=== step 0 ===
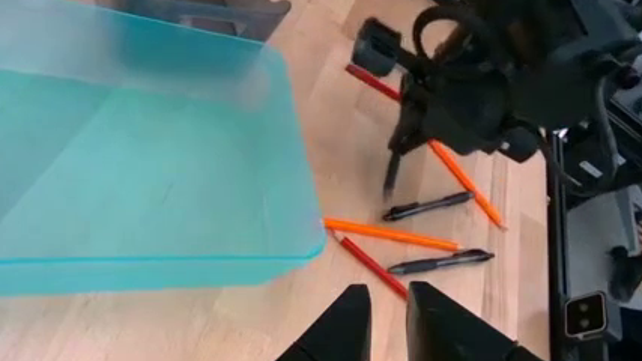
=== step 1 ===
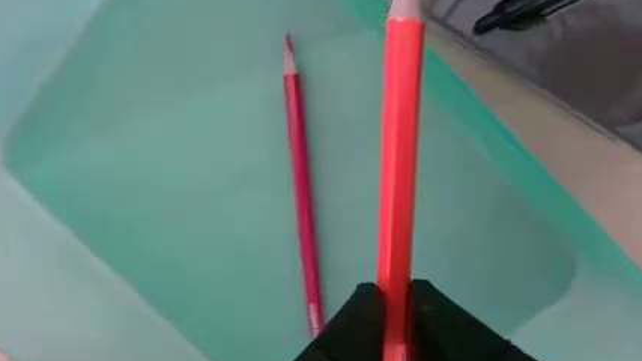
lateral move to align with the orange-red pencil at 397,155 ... right by 2 millimetres
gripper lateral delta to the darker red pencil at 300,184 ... left by 27 millimetres
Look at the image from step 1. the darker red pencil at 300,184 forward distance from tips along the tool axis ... 117 millimetres
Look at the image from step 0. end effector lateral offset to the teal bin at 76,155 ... left by 195 millimetres
